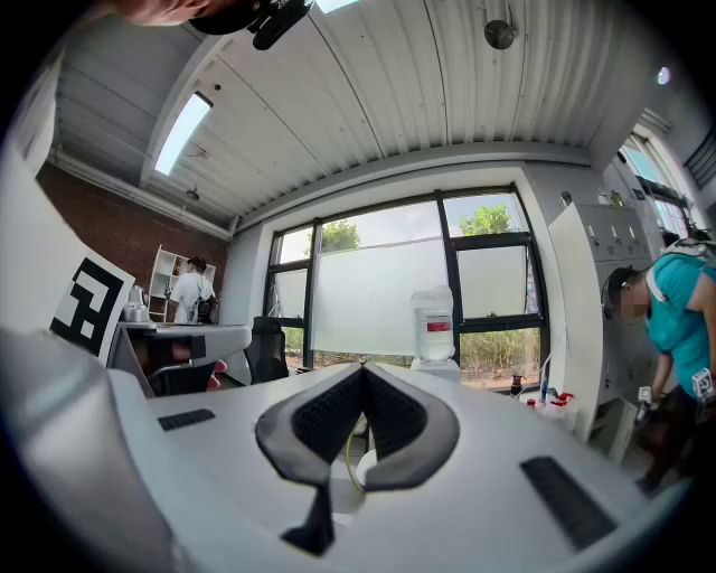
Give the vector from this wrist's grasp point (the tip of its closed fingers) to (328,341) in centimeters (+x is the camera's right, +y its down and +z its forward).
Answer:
(-39.7, 69.0, 185.2)

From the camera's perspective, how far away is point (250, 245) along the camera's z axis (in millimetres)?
2478

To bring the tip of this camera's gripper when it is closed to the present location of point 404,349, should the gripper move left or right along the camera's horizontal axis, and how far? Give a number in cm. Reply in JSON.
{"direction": "right", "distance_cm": 44.5}

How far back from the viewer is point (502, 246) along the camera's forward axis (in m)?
1.41

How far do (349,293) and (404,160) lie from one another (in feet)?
5.32

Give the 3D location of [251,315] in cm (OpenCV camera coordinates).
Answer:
(-160.9, 49.6, 216.9)

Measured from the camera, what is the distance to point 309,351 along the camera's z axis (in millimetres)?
1936

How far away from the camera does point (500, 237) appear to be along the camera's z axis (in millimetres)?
1382

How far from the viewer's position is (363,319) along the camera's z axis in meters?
1.85

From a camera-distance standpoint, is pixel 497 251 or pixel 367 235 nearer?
pixel 497 251

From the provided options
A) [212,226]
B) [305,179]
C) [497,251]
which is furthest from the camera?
[212,226]

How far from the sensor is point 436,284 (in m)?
1.62

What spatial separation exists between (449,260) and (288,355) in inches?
94.58

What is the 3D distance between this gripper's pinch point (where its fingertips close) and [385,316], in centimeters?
170.4

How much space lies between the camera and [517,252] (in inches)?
52.95

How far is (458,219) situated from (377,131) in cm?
126.3

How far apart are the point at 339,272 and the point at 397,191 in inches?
47.36

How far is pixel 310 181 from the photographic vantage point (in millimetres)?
2015

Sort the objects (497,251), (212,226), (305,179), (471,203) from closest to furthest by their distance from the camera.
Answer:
1. (497,251)
2. (471,203)
3. (305,179)
4. (212,226)

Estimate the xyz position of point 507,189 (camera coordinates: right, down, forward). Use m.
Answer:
(1.693, -1.062, 1.435)

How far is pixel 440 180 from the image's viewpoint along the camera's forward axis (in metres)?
1.57

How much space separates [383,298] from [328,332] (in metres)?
0.80

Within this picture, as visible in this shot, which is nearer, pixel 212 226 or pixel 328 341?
pixel 328 341

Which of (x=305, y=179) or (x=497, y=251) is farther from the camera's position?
(x=305, y=179)

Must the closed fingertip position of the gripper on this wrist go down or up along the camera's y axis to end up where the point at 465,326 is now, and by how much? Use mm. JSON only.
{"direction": "down", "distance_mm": 368}

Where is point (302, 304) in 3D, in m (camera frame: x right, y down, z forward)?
(-0.815, 0.331, 2.239)

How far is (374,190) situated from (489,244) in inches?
54.20
